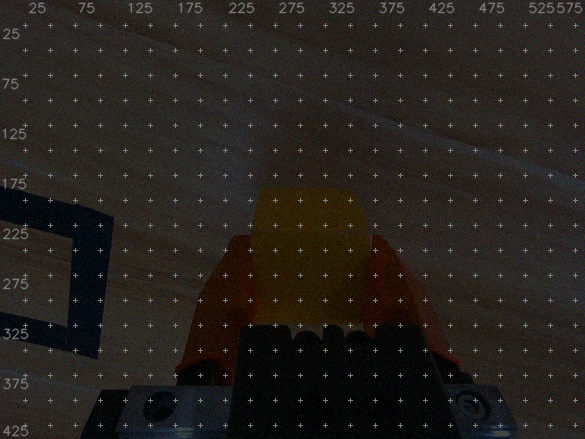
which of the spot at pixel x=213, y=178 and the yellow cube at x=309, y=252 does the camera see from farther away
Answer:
The spot at pixel x=213, y=178 is deeper.
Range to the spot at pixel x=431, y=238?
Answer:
18.6 cm or so.
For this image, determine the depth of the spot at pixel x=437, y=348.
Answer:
Its depth is about 8.9 cm.
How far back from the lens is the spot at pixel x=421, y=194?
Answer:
The spot at pixel x=421, y=194 sits about 17.6 cm away.
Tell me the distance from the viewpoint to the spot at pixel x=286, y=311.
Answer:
13.4 cm or so.
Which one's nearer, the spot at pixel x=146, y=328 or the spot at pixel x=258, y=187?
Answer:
The spot at pixel x=258, y=187, it seems.
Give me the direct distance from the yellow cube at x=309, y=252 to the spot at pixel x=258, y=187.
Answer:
That's roughly 6.5 cm.
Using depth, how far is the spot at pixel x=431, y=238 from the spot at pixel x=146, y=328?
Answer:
Roughly 17.2 cm.
